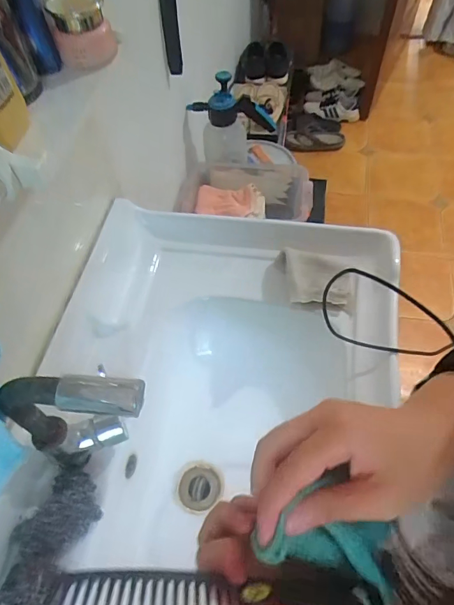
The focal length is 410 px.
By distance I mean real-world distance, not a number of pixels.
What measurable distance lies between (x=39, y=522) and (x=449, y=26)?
223.7 cm

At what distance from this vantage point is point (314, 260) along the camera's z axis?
64.9 cm

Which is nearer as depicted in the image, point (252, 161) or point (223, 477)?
point (223, 477)

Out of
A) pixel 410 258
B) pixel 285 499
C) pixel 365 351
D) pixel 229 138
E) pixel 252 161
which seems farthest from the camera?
pixel 410 258

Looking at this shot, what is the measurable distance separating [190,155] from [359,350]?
0.781 metres

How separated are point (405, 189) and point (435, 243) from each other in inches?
9.54

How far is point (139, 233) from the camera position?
684 mm

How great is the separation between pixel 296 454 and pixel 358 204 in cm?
150.9

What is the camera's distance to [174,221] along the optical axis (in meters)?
0.689

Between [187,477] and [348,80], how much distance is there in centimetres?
179.7

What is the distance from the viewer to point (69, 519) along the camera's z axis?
472mm

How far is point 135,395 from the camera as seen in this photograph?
32.4 centimetres

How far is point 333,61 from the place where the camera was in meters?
1.769

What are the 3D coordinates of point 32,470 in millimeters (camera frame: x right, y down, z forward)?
(-245, 212, 515)

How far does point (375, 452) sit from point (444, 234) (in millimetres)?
1531

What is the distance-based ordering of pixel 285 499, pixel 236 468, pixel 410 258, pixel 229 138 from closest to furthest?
pixel 285 499 → pixel 236 468 → pixel 229 138 → pixel 410 258

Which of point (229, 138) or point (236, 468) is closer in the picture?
point (236, 468)

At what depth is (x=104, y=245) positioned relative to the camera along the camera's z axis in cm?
65.7

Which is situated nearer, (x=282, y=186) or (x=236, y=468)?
(x=236, y=468)

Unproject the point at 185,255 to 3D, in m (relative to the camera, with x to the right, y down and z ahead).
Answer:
(-0.071, -0.080, 0.697)

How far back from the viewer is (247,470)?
619 millimetres

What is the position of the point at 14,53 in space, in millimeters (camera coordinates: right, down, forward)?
(-184, -217, 356)

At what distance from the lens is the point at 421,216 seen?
5.104 feet
